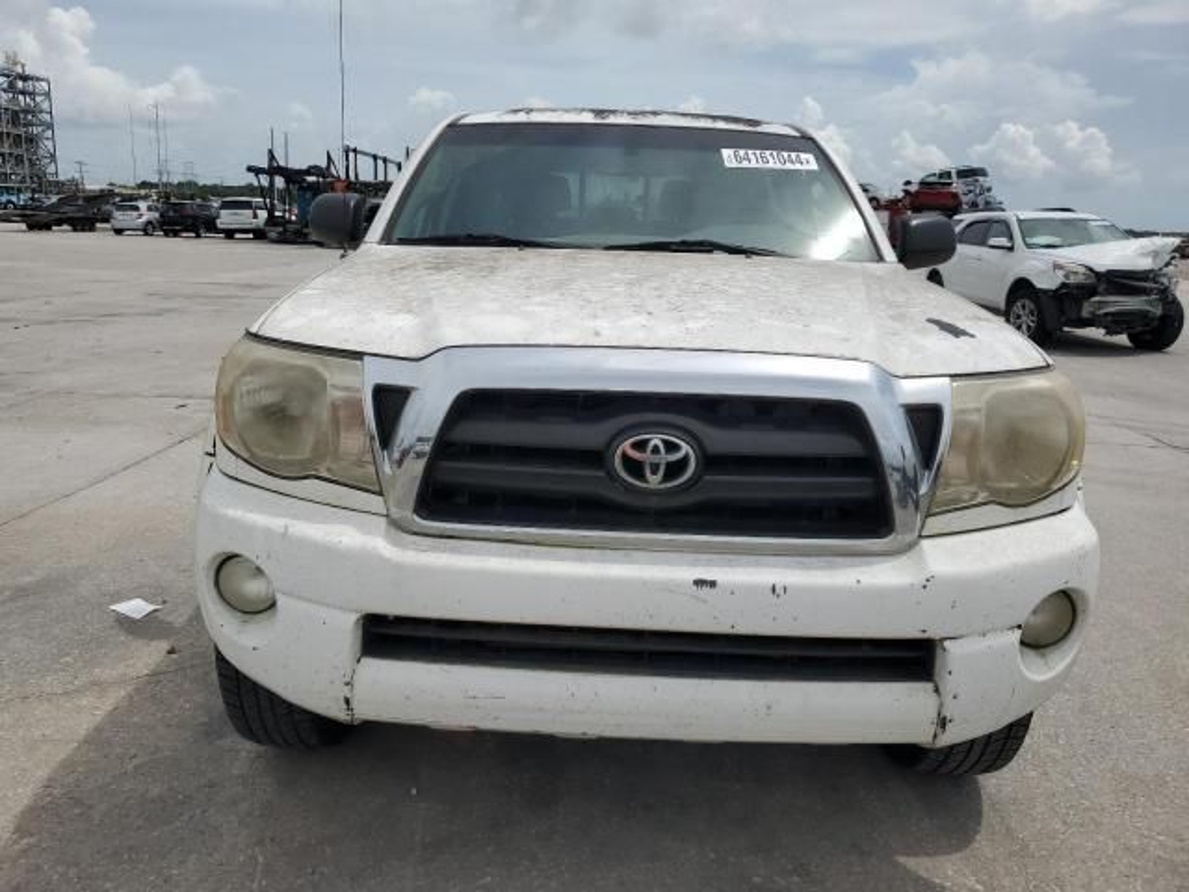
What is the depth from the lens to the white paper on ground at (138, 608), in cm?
342.7
